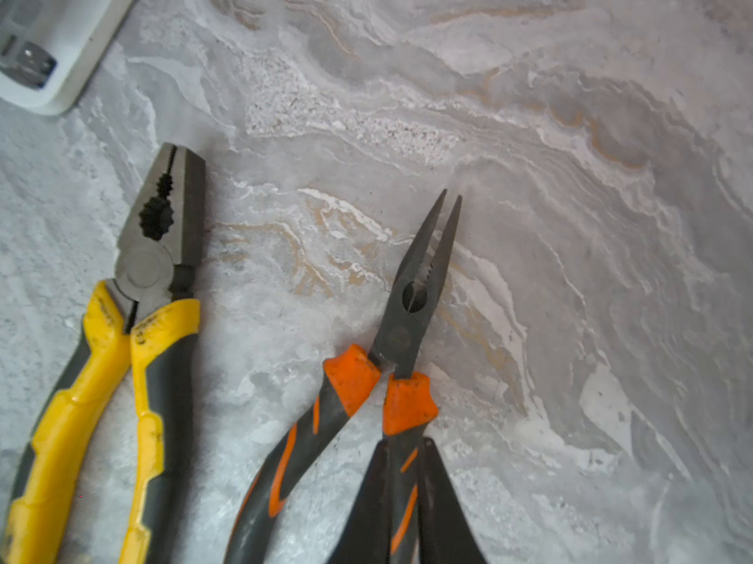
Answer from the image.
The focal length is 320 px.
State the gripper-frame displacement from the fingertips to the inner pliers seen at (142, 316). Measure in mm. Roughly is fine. The move is 97 mm left, 26 mm up and 32 mm forward.
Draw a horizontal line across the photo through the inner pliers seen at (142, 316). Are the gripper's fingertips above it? No.
